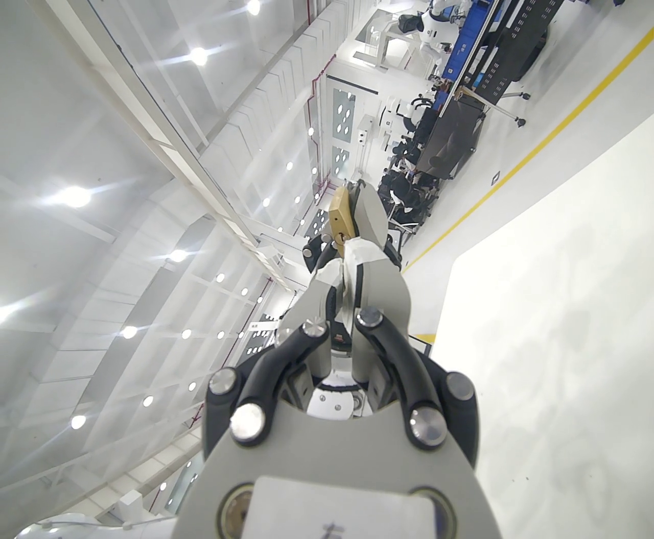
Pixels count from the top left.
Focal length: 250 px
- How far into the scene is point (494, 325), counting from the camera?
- Roughly 41.6 cm from the viewpoint.
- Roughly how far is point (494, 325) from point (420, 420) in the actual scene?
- Straight line: 44.0 cm.
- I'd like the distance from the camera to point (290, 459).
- Approximately 6.3 cm.
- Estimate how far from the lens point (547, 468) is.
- It's 22.7 cm away.
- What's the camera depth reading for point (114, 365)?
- 390.9 cm or so.
